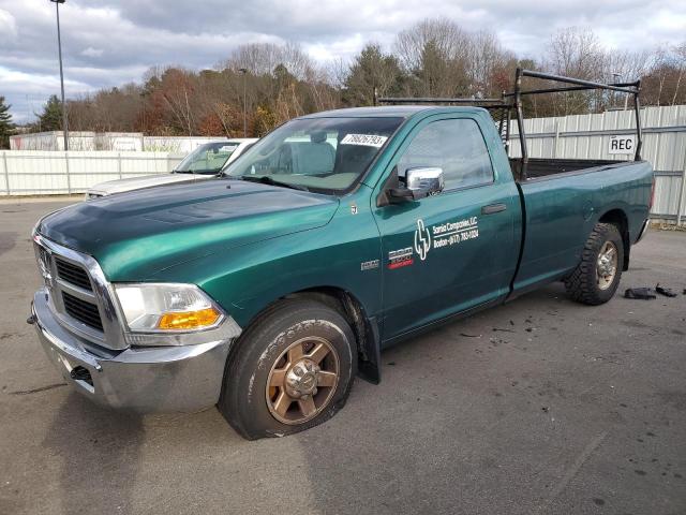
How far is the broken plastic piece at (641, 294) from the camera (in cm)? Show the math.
Edges: (623, 293), (656, 293)
Real size: about 35.6 cm
Size in the image = 656 - 623 = 33 px
Focal length: about 550 px
Depth = focal length * real size / size in the image = 550 * 35.6 / 33 = 593.3 cm
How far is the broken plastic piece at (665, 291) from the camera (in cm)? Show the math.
Edges: (654, 287), (677, 296)
Real size: about 27.0 cm
Size in the image = sqrt((677 - 654)^2 + (296 - 287)^2) = 25 px
Depth = focal length * real size / size in the image = 550 * 27.0 / 25 = 594.0 cm
